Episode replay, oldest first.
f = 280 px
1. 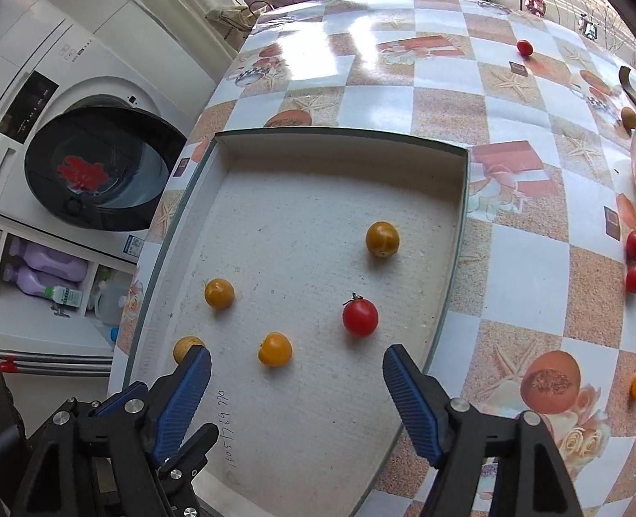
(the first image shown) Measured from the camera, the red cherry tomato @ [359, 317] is 154 mm away.
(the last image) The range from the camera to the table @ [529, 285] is 141 mm.
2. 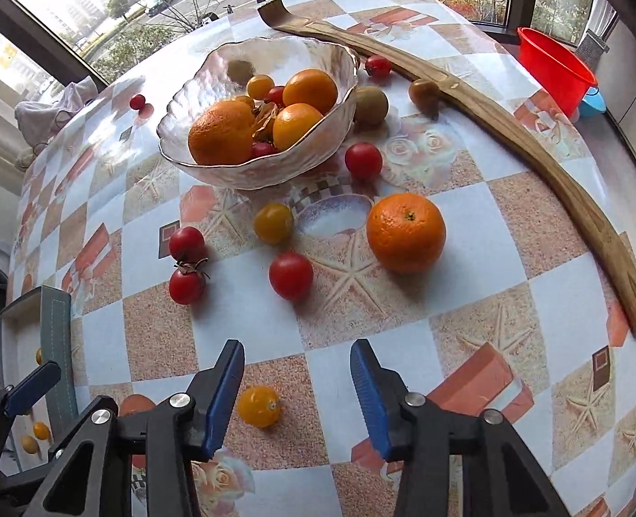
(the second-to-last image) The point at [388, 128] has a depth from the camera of 206 mm.
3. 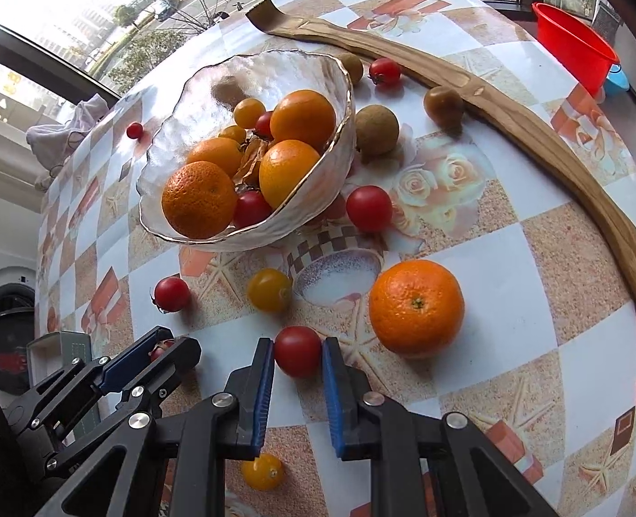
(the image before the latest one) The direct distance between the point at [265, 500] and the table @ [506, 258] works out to 197 mm.
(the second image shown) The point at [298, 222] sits 160 mm from the camera.
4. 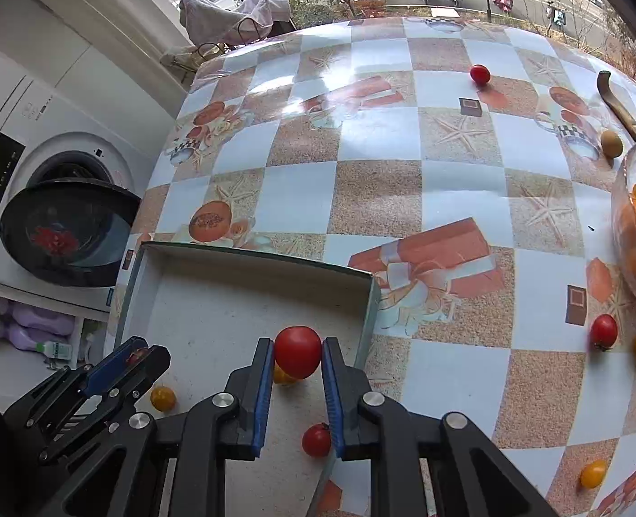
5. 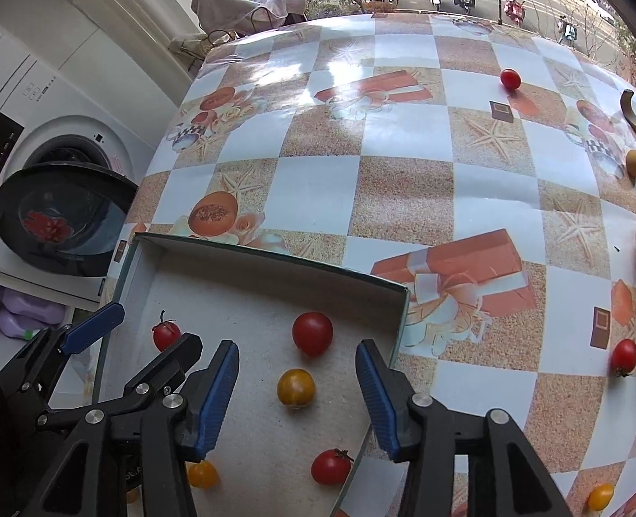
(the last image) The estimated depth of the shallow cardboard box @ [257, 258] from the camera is 158 mm.
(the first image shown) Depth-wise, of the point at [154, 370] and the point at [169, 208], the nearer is the point at [154, 370].
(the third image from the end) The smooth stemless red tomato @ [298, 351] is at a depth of 113 mm.
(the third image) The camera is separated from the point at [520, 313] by 102 mm.
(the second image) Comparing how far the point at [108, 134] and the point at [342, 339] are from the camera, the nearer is the point at [342, 339].
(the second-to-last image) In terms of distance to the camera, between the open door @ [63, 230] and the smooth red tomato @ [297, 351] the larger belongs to the open door.
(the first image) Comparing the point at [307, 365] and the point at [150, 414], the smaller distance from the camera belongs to the point at [150, 414].
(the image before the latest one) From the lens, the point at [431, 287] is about 163 mm away.
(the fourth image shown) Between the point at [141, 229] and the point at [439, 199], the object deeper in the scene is the point at [141, 229].
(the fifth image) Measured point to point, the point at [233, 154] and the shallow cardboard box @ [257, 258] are 127 mm apart.
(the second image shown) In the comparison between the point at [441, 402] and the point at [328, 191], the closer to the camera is the point at [441, 402].
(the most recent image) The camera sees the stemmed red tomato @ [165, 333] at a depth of 170 mm.
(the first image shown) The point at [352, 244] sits 186 mm from the camera.
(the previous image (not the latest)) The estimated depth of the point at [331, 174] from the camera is 213 mm.
